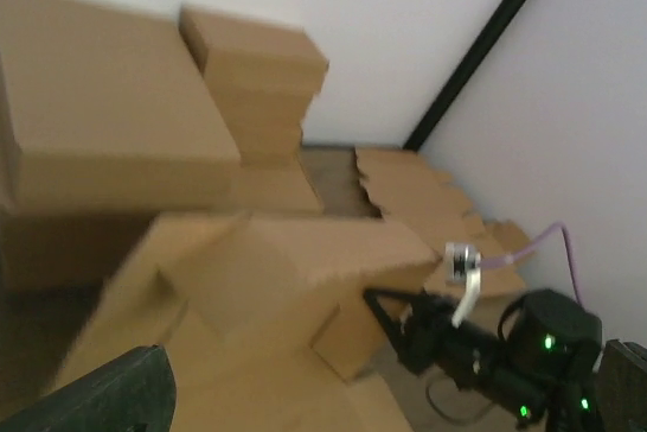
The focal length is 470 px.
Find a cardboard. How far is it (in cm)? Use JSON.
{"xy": [239, 51], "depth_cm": 57.7}
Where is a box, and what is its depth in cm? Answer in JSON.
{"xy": [113, 126], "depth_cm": 40.9}
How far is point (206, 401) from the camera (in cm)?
40.4
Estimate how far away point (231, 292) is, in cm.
23.8
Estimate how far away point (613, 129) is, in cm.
79.4
